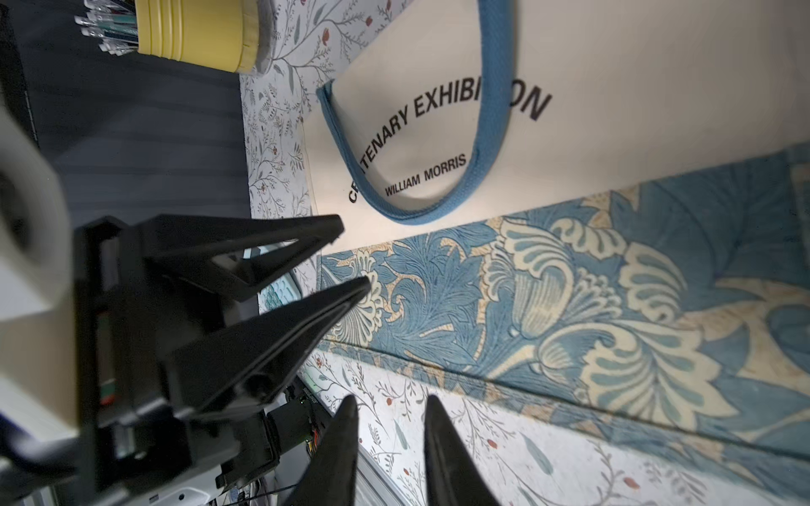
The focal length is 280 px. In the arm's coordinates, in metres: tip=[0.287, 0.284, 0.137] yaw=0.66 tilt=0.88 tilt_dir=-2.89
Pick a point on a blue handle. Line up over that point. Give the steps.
Blue handle: at (496, 18)
Spot straight below the gripper: (539, 318)
Gap right in the picture ≈ -0.020 m
Gap up in the picture ≈ 0.151 m
Picture right, in the arm's axes = (cos(yaw), sin(yaw)) = (cos(0.66), sin(0.66)) = (0.790, 0.613)
Picture up, in the arm's axes = (-sin(yaw), cos(yaw)) = (-0.613, 0.790)
Move = gap right × picture right + gap up × picture up = -0.020 × (0.790, 0.613) + 0.151 × (-0.613, 0.790) = (-0.108, 0.107) m
Goal = tip + move = (0.287, 0.284) + (-0.108, 0.107) = (0.179, 0.391) m
Distance to move = √((-0.108)² + 0.107²) = 0.152 m
Already lined up (within 0.02 m)? 0.152 ≥ 0.02, so no
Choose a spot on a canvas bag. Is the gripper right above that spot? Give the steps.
Canvas bag: at (656, 88)
Spot straight below the gripper: (539, 318)
Gap right in the picture ≈ 0.042 m
Gap up in the picture ≈ 0.112 m
Picture right, in the arm's axes = (cos(yaw), sin(yaw)) = (cos(0.66), sin(0.66)) = (0.790, 0.613)
Picture up, in the arm's axes = (-sin(yaw), cos(yaw)) = (-0.613, 0.790)
Move = gap right × picture right + gap up × picture up = 0.042 × (0.790, 0.613) + 0.112 × (-0.613, 0.790) = (-0.035, 0.114) m
Goal = tip + move = (0.287, 0.284) + (-0.035, 0.114) = (0.252, 0.398) m
Distance to move = √((-0.035)² + 0.114²) = 0.119 m
Lined up (within 0.02 m)? 0.119 ≥ 0.02, so no
